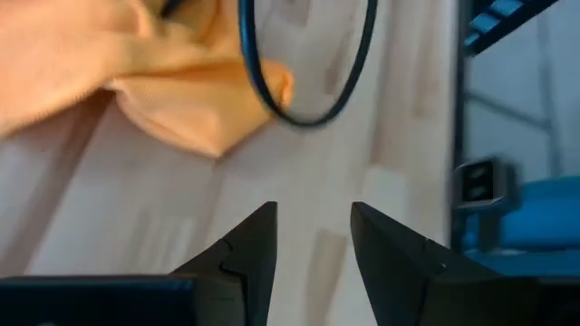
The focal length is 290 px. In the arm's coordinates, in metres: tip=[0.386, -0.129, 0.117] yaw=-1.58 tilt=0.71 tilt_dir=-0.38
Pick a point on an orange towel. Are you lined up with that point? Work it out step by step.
Orange towel: at (75, 66)
Spot straight below the gripper: (256, 238)
Gap right in the image: about -0.132 m
Gap up in the image: about 0.109 m
Image right, in the arm's axes = (cos(yaw), sin(yaw)) = (cos(-1.58), sin(-1.58)) = (-0.009, -1.000)
Image up, in the arm's axes = (-sin(yaw), cos(yaw)) = (1.000, -0.009)
Move = gap right * image right + gap up * image up = -0.132 * (-0.009, -1.000) + 0.109 * (1.000, -0.009) = (0.110, 0.131) m
Goal = tip + move = (0.386, -0.129) + (0.110, 0.131) = (0.496, 0.002) m
Distance to move = sqrt(0.110^2 + 0.131^2) = 0.171 m
Lined up (within 0.02 m)? 0.171 >= 0.02, so no
